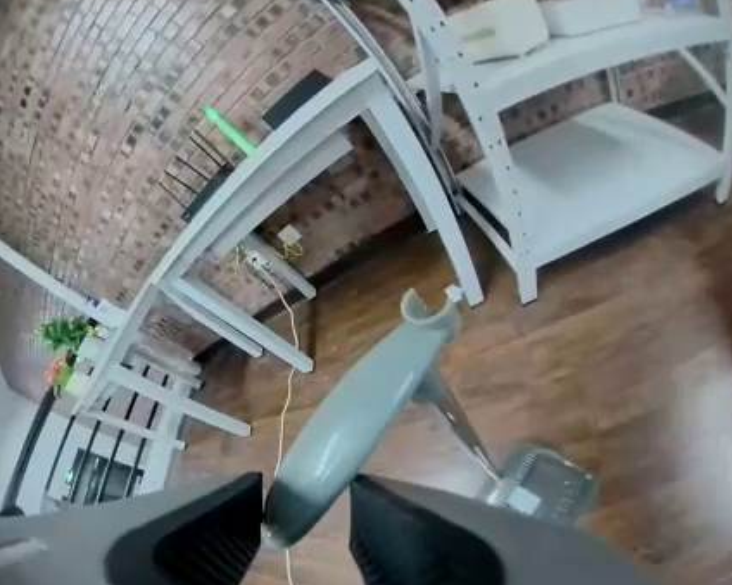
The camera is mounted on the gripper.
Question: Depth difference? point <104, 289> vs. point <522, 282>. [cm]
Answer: ~50cm

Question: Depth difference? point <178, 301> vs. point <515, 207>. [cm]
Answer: ~45cm

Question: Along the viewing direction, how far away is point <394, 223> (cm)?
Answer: ~131cm

